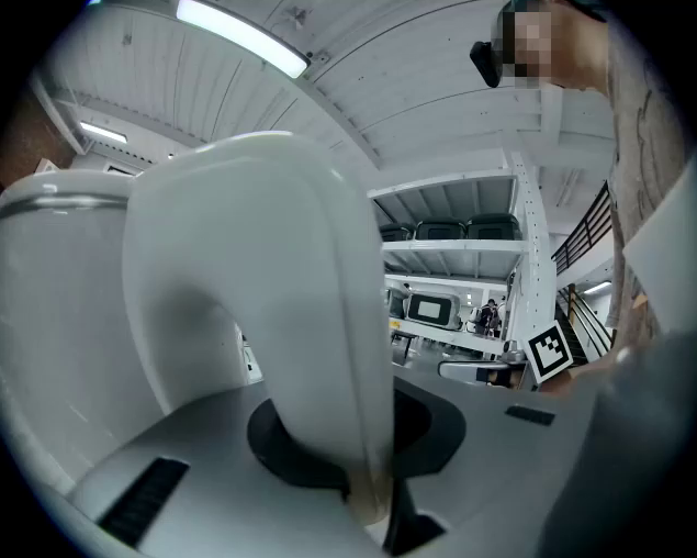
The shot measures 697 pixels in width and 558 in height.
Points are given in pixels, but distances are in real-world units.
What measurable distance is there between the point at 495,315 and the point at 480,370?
328.3 cm

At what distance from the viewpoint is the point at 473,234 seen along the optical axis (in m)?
0.756

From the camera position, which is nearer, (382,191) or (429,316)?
(429,316)

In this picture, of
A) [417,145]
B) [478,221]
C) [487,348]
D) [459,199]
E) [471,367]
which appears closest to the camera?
[471,367]

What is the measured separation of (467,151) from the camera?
1.225 m

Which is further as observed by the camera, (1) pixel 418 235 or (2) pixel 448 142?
(2) pixel 448 142

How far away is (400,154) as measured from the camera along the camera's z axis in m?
1.649

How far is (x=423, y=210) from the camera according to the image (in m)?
1.171

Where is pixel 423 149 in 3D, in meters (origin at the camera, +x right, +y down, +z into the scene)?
(0.833, -1.448, 1.480)

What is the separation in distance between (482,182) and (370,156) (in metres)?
1.430

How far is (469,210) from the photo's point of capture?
992 mm

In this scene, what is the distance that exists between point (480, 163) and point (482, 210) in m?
0.840

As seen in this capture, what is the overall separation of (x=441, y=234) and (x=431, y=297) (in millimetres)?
364

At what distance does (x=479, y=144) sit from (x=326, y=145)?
1784 mm

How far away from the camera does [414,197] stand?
3.470 feet

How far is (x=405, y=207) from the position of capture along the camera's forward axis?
1191 millimetres

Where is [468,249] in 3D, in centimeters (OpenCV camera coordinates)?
(55.6, -13.5, 66.5)

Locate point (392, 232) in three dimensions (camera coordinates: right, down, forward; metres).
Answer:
(0.302, -0.322, 1.096)

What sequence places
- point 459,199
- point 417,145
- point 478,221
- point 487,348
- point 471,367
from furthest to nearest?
point 417,145 > point 459,199 > point 478,221 > point 487,348 > point 471,367

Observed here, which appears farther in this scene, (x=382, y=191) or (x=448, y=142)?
(x=448, y=142)

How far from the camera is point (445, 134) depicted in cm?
123.1

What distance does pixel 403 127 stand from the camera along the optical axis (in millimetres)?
1333

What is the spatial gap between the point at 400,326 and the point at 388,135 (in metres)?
1.976
